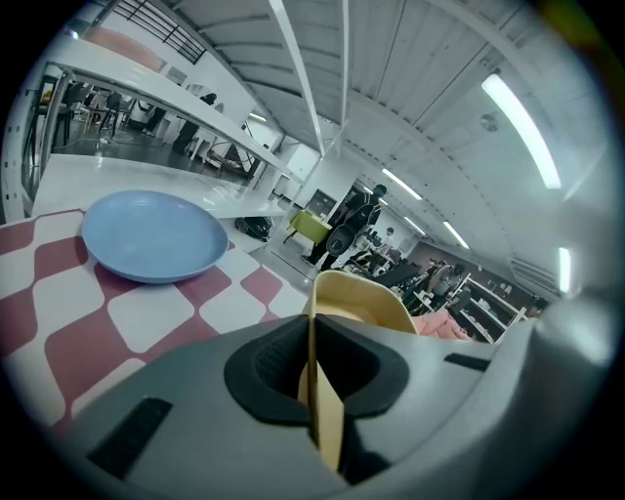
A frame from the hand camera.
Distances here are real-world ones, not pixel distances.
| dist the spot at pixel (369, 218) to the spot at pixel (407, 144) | 1.9 m |
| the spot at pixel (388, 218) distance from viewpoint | 4.8 m |
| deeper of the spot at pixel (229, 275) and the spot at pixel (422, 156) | The spot at pixel (422, 156) |
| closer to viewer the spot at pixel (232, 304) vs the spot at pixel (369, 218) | The spot at pixel (232, 304) |
